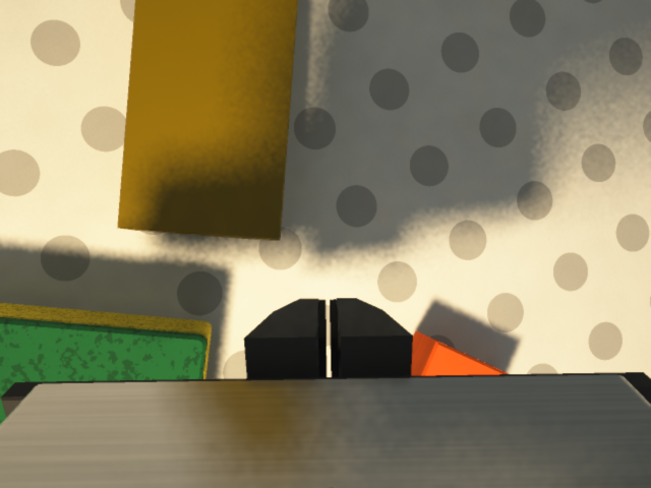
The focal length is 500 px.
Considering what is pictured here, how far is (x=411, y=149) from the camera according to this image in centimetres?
20.1

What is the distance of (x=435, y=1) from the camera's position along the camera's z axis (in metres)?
0.20

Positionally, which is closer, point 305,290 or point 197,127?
point 197,127

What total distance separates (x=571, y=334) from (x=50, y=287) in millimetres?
207

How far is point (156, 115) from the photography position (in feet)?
0.51

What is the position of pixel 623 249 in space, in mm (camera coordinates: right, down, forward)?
(129, 2, 218)

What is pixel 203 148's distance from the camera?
0.16 metres

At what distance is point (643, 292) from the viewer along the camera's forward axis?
0.22 meters

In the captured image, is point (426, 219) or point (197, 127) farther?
point (426, 219)

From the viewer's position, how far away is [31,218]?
0.18 metres

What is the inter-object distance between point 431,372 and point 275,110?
105mm

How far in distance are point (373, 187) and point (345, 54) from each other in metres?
0.05

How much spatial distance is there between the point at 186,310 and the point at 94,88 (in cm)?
8.7

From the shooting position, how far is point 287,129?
161 millimetres

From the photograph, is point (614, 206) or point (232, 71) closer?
point (232, 71)

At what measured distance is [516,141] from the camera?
8.24 inches

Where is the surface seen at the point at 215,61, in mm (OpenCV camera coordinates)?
(-35, -57, 157)
